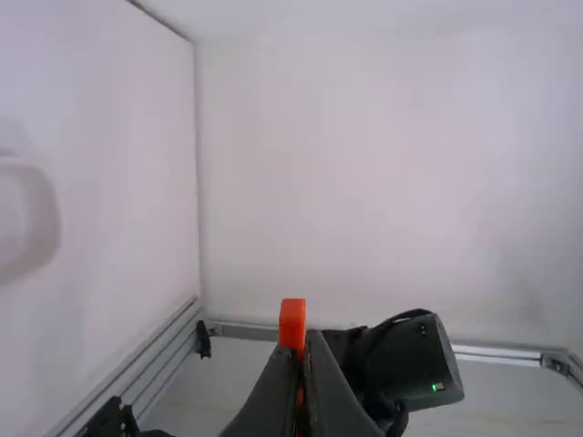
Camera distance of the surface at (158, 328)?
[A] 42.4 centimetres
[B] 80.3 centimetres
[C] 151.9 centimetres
B
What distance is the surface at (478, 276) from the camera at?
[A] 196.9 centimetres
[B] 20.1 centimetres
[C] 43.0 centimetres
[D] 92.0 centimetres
D
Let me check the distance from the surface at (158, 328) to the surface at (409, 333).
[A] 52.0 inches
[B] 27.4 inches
B
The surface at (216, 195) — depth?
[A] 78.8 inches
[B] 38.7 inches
B
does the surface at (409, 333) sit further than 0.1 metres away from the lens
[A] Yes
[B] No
A
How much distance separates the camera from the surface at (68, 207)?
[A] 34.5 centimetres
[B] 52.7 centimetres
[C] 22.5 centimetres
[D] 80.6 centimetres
B
